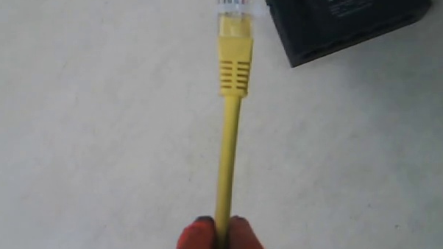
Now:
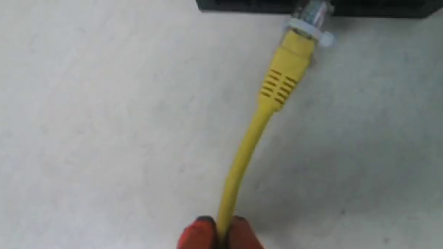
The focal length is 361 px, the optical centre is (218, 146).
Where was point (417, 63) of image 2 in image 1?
[421, 120]
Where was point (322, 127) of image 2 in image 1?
[360, 152]
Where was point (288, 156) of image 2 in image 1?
[338, 167]
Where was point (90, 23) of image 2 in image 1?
hidden
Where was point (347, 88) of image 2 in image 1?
[377, 130]
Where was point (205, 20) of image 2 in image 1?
[293, 82]
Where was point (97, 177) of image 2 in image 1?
[217, 168]
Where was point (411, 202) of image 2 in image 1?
[414, 204]
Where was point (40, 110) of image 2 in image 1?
[189, 125]
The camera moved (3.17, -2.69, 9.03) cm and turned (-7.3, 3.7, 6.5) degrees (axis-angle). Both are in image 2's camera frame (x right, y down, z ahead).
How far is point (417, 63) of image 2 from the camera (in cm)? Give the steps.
In image 1: (421, 120)
Lens distortion: small
With the camera's turn undone = (421, 120) rotated by (7.3, -3.7, -6.5) degrees = (389, 53)
Disparity in x = 389 − 417 = -28 px
Pixels from centre = 389 − 218 = 171 px
Depth = (focal length × move right − pixels from centre × move ahead) / disparity = (361 × 3.17 − 171 × 9.03) / (-28) = (1144.37 − 1544.13) / (-28) = -399.76 / (-28) = 14.3 cm
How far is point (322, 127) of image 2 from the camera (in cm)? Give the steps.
In image 1: (360, 152)
Lens distortion: small
With the camera's turn undone = (360, 152) rotated by (7.3, -3.7, -6.5) degrees = (332, 92)
Disparity in y = 92 − 127 = -35 px
Pixels from centre = 92 − 146 = -54 px
Depth = (focal length × move down − pixels from centre × move ahead) / disparity = (361 × (-2.69) − (-54) × 9.03) / (-35) = (-971.09 − (-487.62)) / (-35) = -483.47 / (-35) = 13.8 cm
